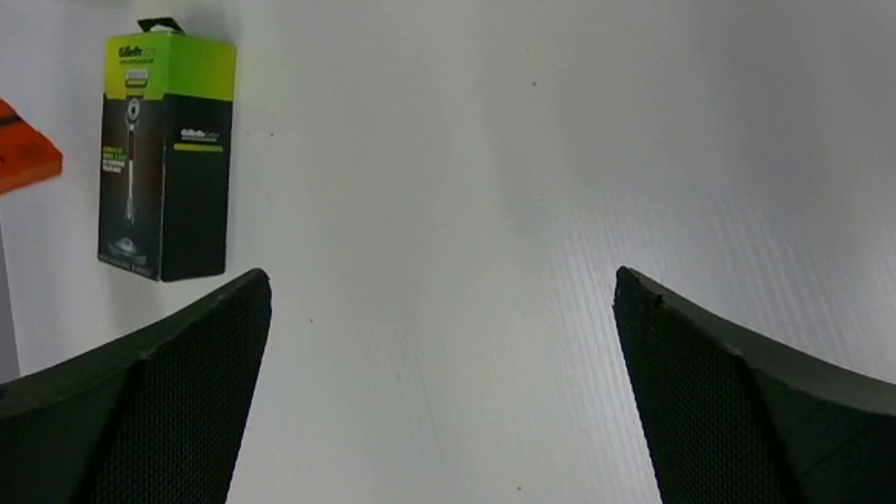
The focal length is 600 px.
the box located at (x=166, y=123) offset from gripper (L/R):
19.6 cm left
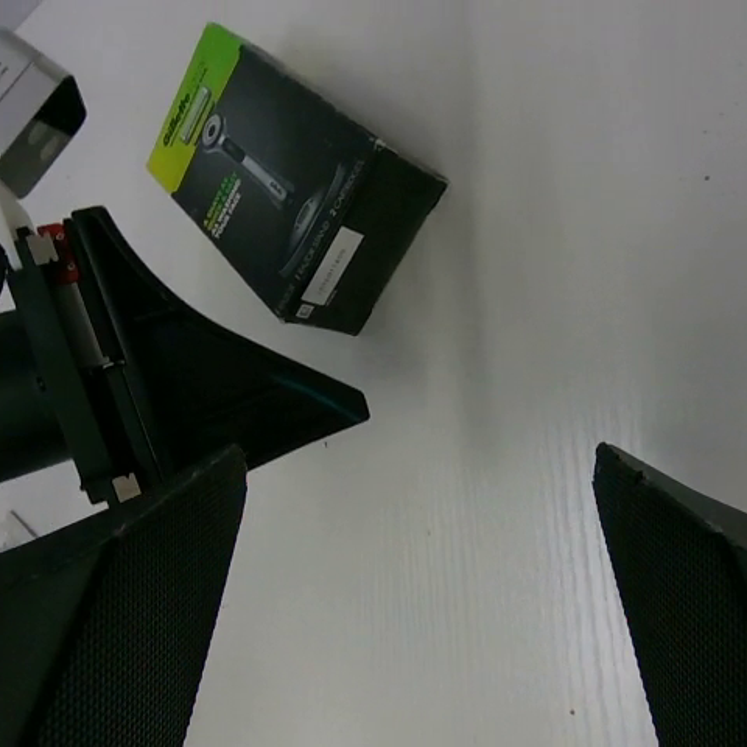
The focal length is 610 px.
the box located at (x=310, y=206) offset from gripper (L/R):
5.0 cm left
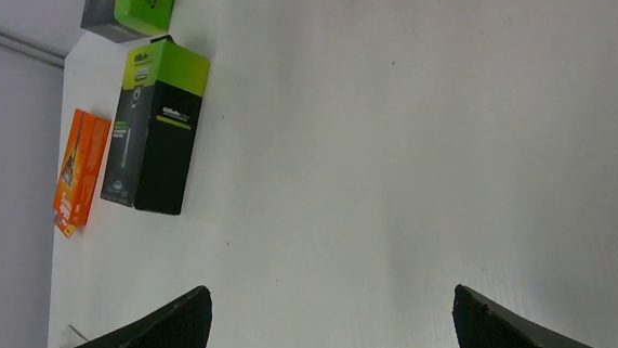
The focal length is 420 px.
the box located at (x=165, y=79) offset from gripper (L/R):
17.5 cm left
